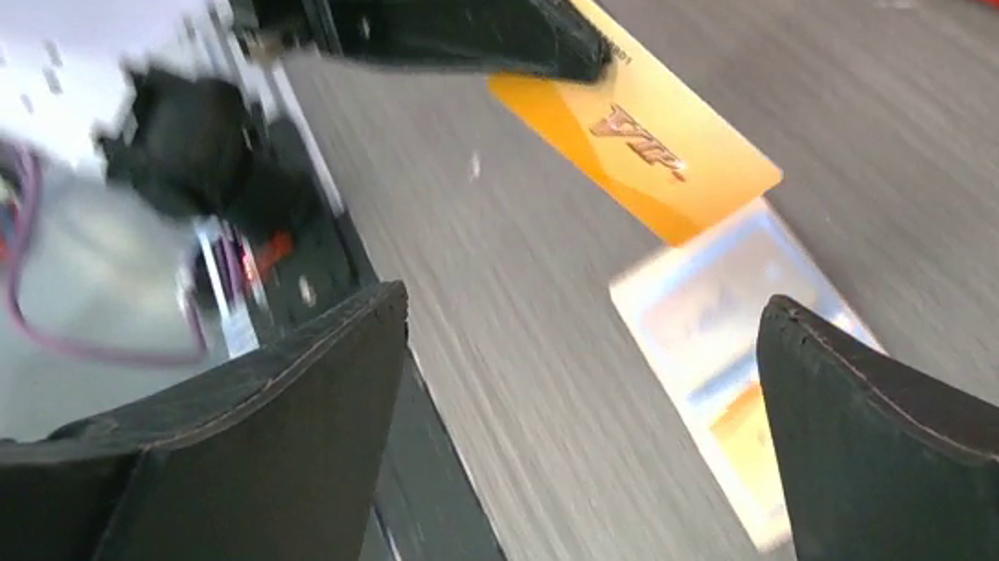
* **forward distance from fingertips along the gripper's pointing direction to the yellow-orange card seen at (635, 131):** 7.7 cm
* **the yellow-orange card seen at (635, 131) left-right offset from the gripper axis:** 1.6 cm right
